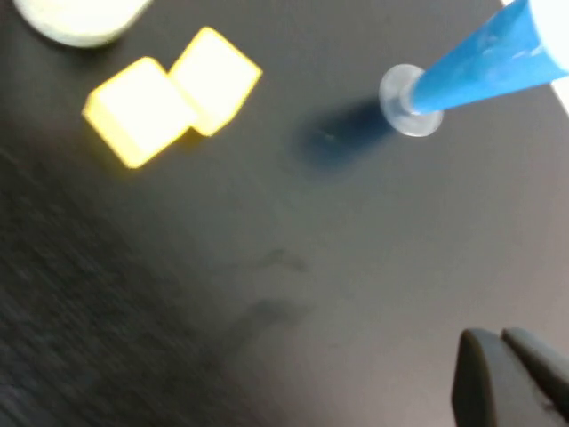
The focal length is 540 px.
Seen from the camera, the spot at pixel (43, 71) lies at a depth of 29.1 centimeters.
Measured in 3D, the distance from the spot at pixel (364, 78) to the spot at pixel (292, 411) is 23.8 centimeters.
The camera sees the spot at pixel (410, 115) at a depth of 41.6 centimeters.
